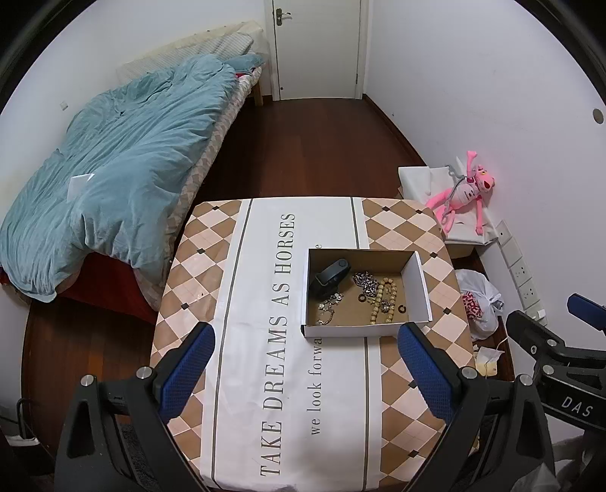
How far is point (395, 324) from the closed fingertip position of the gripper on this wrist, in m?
0.201

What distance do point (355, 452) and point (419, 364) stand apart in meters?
0.280

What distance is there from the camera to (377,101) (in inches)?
67.78

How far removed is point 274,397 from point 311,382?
6.0 centimetres

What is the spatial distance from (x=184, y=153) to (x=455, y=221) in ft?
3.233

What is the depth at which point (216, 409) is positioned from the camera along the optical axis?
27.7 centimetres

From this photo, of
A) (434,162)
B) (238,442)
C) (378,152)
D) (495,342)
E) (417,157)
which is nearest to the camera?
(238,442)

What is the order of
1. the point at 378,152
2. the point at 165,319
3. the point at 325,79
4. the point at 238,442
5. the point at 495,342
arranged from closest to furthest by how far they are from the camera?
the point at 238,442
the point at 165,319
the point at 495,342
the point at 378,152
the point at 325,79

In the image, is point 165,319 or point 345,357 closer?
point 345,357

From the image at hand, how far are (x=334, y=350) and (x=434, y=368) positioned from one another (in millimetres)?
275

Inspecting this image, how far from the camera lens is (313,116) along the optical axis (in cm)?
172.5

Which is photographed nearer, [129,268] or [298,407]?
[298,407]

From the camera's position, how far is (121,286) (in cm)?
45.9

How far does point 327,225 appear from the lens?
1.520ft

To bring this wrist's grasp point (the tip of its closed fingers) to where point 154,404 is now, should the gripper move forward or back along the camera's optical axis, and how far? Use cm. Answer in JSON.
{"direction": "back", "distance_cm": 7.8}

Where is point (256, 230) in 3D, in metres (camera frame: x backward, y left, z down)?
(-0.459, 0.094, -0.052)

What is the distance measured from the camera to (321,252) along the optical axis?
353 millimetres

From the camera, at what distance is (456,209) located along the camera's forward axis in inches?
31.88

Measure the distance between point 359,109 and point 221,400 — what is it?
234.9 cm

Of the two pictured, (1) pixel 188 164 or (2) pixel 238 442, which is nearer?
(2) pixel 238 442

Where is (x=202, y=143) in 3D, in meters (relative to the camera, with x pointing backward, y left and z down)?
(-0.617, 0.317, -0.356)

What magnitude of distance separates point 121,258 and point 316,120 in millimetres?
1801

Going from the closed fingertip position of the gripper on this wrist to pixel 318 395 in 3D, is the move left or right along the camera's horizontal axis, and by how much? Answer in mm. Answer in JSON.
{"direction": "right", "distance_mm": 22}

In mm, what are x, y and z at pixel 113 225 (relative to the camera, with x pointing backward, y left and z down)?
(-339, 372, -61)

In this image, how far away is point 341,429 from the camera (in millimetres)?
261

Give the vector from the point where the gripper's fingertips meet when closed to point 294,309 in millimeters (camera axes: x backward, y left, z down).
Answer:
(-238, 14, 50)

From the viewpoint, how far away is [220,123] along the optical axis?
797 mm
